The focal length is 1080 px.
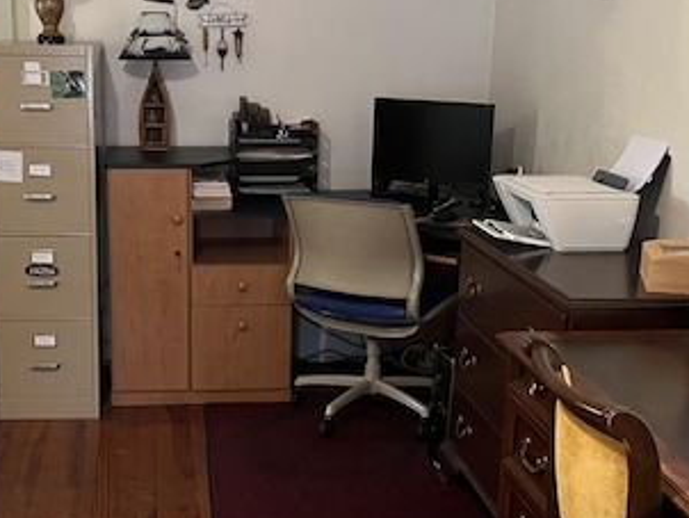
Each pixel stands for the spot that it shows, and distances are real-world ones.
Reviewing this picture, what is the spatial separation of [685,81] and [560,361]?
1226mm

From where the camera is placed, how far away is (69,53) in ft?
11.8

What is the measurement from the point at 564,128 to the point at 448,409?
1005 mm

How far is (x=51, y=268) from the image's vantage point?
375 cm

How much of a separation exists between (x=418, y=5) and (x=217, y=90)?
85 centimetres

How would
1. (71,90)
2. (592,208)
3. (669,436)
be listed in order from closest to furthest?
(669,436) < (592,208) < (71,90)

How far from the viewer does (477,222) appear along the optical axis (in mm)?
3120

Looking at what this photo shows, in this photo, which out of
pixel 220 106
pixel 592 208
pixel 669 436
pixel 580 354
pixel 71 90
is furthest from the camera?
pixel 220 106

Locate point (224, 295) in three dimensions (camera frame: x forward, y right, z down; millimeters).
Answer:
(3925, -437, 133)

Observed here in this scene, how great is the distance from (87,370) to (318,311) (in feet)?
2.88

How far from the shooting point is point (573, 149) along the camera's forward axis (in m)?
3.62

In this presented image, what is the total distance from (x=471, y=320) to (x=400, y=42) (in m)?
1.66

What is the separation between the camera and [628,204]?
2.87 metres

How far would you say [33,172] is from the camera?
12.0 feet

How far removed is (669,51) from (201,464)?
1850mm

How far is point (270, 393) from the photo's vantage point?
404cm

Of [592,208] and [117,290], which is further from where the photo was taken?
[117,290]

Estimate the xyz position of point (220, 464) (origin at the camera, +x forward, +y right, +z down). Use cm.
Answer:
(347, -40, 67)

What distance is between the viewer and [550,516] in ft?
6.82

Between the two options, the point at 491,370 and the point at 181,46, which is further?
the point at 181,46

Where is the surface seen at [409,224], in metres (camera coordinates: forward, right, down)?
(3.44, 0.20, -0.10)

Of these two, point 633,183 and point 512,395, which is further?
point 633,183

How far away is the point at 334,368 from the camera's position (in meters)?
4.44
